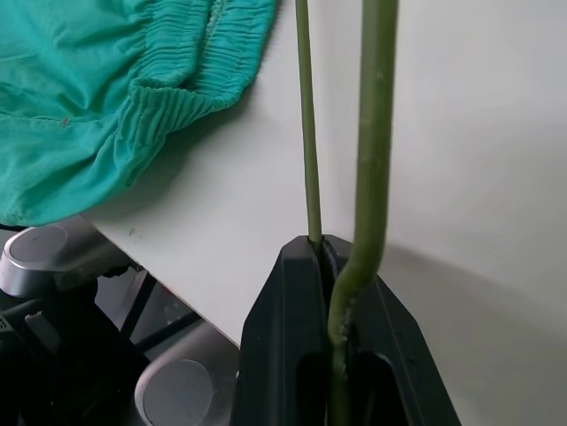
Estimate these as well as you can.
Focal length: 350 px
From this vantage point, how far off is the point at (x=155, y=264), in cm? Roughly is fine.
15 centimetres.
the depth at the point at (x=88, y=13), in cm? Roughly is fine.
14 centimetres.
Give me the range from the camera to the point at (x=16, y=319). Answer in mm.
326 millimetres.
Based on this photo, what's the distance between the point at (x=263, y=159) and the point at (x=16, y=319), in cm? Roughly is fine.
34 centimetres.
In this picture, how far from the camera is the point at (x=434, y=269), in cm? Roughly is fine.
10 centimetres.
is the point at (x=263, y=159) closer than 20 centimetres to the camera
Yes.
